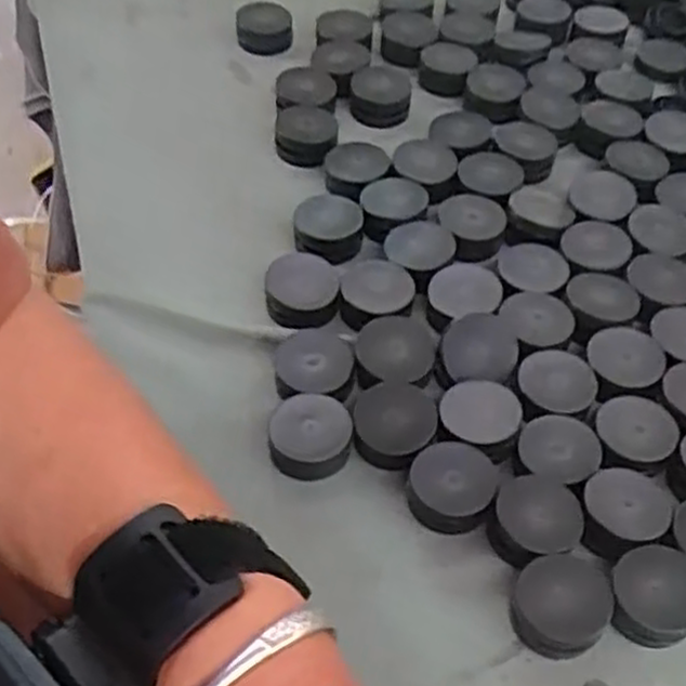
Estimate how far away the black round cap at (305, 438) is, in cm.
33.5
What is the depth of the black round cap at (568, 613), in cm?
29.8
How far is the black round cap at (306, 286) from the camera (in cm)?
37.0
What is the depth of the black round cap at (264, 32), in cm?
49.5
